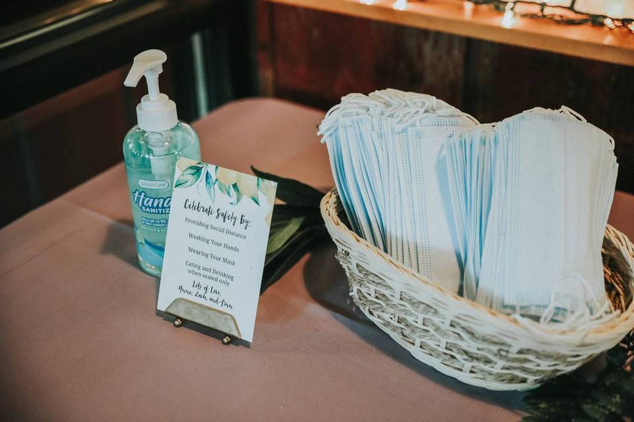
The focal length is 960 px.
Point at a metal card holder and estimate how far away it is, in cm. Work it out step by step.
Location: (204, 318)
Edges: (169, 305), (239, 330)
Size in pixels = √((239 - 169)² + (330 - 305)²) = 74 px
Real size ≈ 6.3 cm
Depth = focal length × real size / size in pixels = 960 × 6.3 / 74 = 81.7 cm
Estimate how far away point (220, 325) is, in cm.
80.2
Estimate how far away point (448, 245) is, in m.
0.77
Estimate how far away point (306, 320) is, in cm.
83.6
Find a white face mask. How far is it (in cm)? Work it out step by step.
Location: (535, 211)
Edges: (531, 111), (537, 314)
Size in pixels = √((537 - 531)² + (314 - 111)²) = 203 px
Real size ≈ 15.5 cm
Depth = focal length × real size / size in pixels = 960 × 15.5 / 203 = 73.3 cm
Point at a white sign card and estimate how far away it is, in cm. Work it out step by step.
Location: (217, 241)
Edges: (216, 327), (217, 166)
Size in pixels = √((217 - 216)² + (327 - 166)²) = 161 px
Real size ≈ 13.3 cm
Depth = focal length × real size / size in pixels = 960 × 13.3 / 161 = 79.3 cm
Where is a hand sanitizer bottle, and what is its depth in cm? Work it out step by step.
Location: (153, 160)
Edges: (153, 275), (155, 51)
Size in pixels = √((155 - 153)² + (275 - 51)²) = 224 px
Real size ≈ 19.4 cm
Depth = focal length × real size / size in pixels = 960 × 19.4 / 224 = 83.1 cm
